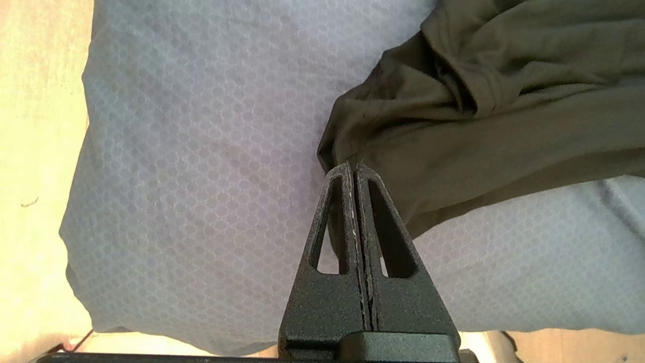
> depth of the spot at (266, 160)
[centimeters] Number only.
21.2
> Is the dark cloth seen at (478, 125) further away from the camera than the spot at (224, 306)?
no
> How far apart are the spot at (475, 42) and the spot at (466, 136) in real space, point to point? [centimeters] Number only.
5.7
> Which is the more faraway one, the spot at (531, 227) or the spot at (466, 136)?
spot at (531, 227)
